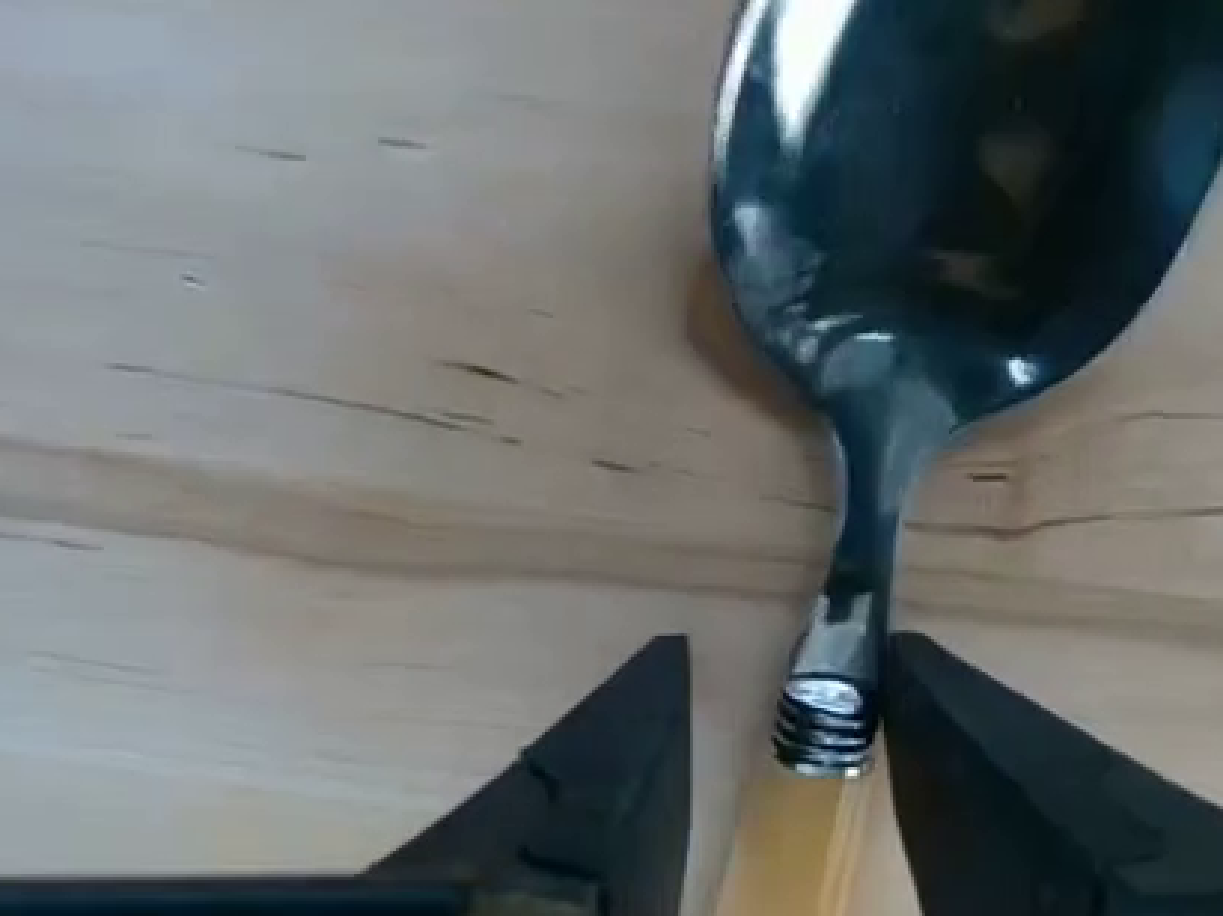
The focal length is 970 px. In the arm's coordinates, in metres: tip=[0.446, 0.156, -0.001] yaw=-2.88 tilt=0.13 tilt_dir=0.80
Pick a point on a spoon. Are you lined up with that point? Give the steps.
Spoon: at (986, 176)
Spot straight below the gripper: (800, 673)
Error right in the image ≈ 0.014 m
Error up in the image ≈ 0.054 m
Image right, in the arm's axes = (cos(yaw), sin(yaw)) = (cos(-2.88), sin(-2.88)) = (-0.966, -0.259)
Image up, in the arm's axes = (-sin(yaw), cos(yaw)) = (0.259, -0.966)
Move = error right * image right + error up * image up = 0.014 * (-0.966, -0.259) + 0.054 * (0.259, -0.966) = (0.000, -0.056) m
New position = tip + move = (0.446, 0.156) + (0.000, -0.056) = (0.446, 0.100) m
Distance to move = sqrt(0.000^2 + (-0.056)^2) = 0.056 m
Lined up (within 0.02 m)? 0.056 >= 0.02, so no
